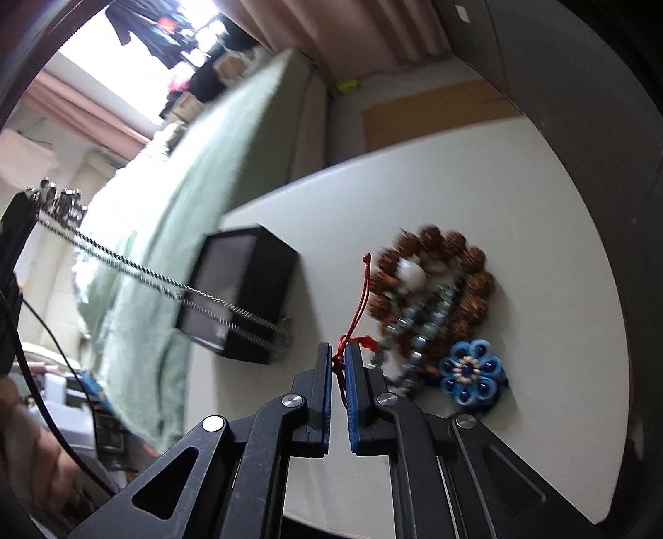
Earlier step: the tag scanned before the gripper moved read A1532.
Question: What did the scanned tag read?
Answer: The scanned tag read A1532.

Question: depth of the spot at 456,174
Measure in inches. Use a full sentence.
Answer: The distance between the lens and the spot at 456,174 is 7.4 inches.

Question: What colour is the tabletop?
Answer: White

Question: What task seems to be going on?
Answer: The gripper seems to be picking up beaded jewellery by its red cord, perhaps to put it in the black box.

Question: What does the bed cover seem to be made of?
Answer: Fabric

